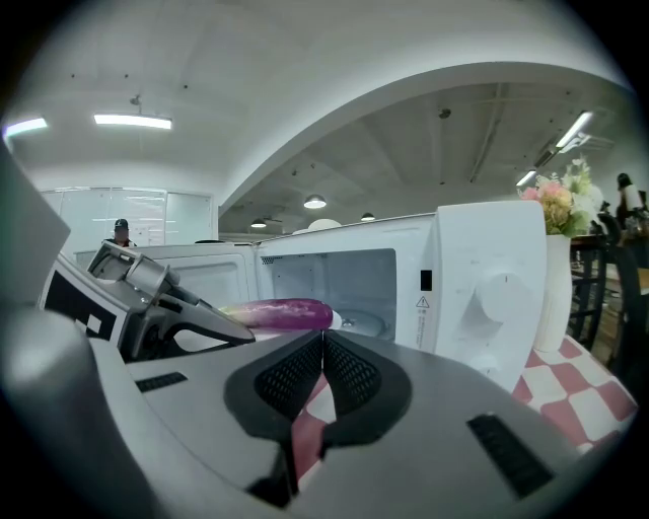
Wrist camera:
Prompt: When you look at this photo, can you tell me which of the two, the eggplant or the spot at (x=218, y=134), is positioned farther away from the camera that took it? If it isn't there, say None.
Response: spot at (x=218, y=134)

